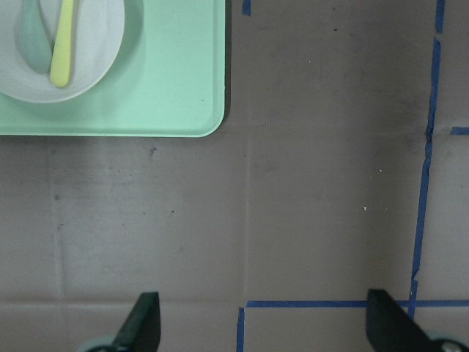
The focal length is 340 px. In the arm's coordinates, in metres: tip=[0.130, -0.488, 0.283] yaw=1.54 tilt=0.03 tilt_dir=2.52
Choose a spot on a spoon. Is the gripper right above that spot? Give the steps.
Spoon: pixel (31, 39)
Spot straight below the gripper: (241, 202)
Error right in the picture ≈ -0.247 m
Error up in the picture ≈ 0.206 m
Picture right, in the arm's axes = (cos(yaw), sin(yaw)) = (cos(1.54), sin(1.54)) = (0.031, 1.000)
Picture up, in the arm's axes = (-sin(yaw), cos(yaw)) = (-1.000, 0.031)
Move = error right × picture right + error up × picture up = -0.247 × (0.031, 1.000) + 0.206 × (-1.000, 0.031) = (-0.214, -0.241) m
Goal = tip + move = (0.130, -0.488) + (-0.214, -0.241) = (-0.084, -0.729) m
Distance to move = √((-0.214)² + (-0.241)²) = 0.322 m
Lined up (within 0.02 m)? 0.322 ≥ 0.02, so no
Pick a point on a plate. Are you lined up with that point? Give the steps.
Plate: pixel (100, 18)
Spot straight below the gripper: (241, 202)
Error right in the picture ≈ -0.164 m
Error up in the picture ≈ 0.229 m
Picture right, in the arm's axes = (cos(yaw), sin(yaw)) = (cos(1.54), sin(1.54)) = (0.031, 1.000)
Picture up, in the arm's axes = (-sin(yaw), cos(yaw)) = (-1.000, 0.031)
Move = error right × picture right + error up × picture up = -0.164 × (0.031, 1.000) + 0.229 × (-1.000, 0.031) = (-0.234, -0.157) m
Goal = tip + move = (0.130, -0.488) + (-0.234, -0.157) = (-0.104, -0.645) m
Distance to move = √((-0.234)² + (-0.157)²) = 0.282 m
Lined up (within 0.02 m)? 0.282 ≥ 0.02, so no
